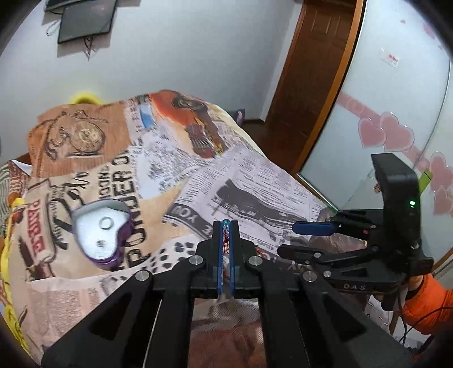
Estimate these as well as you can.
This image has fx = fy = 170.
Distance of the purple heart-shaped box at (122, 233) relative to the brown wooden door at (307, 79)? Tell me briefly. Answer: It's about 210.1 cm.
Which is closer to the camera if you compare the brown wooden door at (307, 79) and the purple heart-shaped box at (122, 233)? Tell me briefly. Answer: The purple heart-shaped box, I think.
